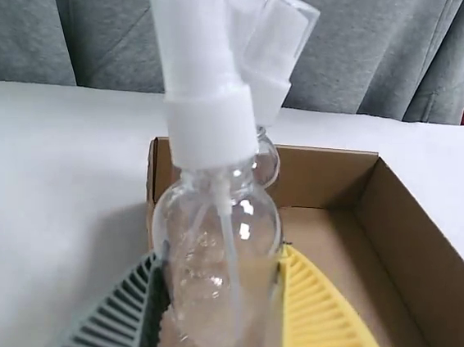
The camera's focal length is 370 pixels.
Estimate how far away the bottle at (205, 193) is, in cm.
11.1
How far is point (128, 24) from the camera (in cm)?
40.1
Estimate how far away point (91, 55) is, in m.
0.433
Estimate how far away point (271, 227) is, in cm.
11.1
